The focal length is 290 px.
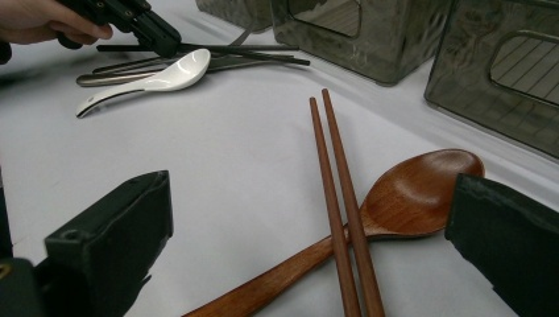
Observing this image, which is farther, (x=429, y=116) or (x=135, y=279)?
(x=429, y=116)

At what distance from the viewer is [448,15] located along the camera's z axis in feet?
0.543

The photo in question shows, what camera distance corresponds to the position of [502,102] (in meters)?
0.167

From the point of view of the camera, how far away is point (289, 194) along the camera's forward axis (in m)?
0.172

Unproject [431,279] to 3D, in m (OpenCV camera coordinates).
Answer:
(0.069, 0.055, 0.129)

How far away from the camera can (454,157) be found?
0.150 m

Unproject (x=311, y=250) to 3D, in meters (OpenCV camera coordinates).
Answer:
(0.015, 0.043, 0.135)

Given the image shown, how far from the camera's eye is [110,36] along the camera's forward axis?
0.952 feet

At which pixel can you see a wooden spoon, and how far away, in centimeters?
(415, 194), 14.7 centimeters

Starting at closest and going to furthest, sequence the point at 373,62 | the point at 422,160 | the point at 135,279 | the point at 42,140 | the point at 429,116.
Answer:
the point at 135,279 → the point at 422,160 → the point at 429,116 → the point at 373,62 → the point at 42,140

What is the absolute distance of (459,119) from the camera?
7.62 inches

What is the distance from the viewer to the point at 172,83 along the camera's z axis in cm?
25.9

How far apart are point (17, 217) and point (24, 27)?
201 mm

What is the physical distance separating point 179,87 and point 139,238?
21.2 centimetres

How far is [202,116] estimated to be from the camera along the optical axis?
237 millimetres

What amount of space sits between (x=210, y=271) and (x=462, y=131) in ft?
0.581

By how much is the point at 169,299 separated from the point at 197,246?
1.12 inches

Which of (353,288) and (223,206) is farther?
(223,206)
